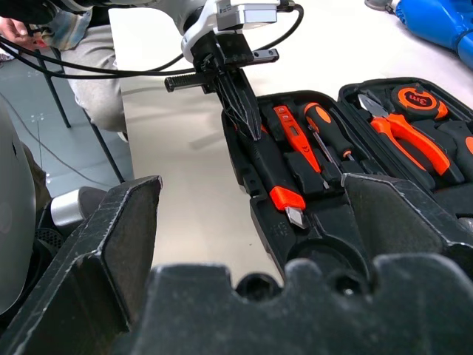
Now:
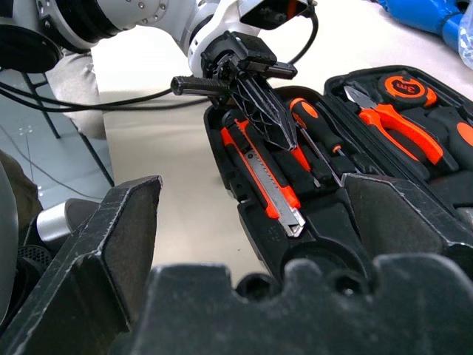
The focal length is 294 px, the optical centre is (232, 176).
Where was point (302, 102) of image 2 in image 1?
[316, 107]
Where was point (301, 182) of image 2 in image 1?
[311, 182]
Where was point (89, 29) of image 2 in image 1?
moved
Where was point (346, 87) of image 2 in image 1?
[359, 95]
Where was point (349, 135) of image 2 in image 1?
[359, 141]
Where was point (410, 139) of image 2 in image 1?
[419, 149]
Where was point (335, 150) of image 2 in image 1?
[346, 155]
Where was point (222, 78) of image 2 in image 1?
moved
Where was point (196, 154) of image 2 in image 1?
[212, 150]
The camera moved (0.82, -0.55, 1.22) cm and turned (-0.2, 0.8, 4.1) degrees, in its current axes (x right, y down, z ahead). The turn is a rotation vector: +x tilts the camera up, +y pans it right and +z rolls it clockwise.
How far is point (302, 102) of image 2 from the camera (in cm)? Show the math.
Match in image 1: (316, 107)
Lens distortion: small
Without the rotation = (316, 107) rotated by (0.2, -0.8, -4.1) degrees = (306, 101)
Disparity in x = 306 - 302 = 4 px, too small to triangulate
Estimated depth ≈ 32.7 cm
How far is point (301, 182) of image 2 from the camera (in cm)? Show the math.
Match in image 1: (311, 182)
Lens distortion: small
Without the rotation = (311, 182) rotated by (0.2, -0.8, -4.1) degrees = (307, 175)
Disparity in y = 175 - 182 = -7 px, too small to triangulate
Estimated depth ≈ 25.8 cm
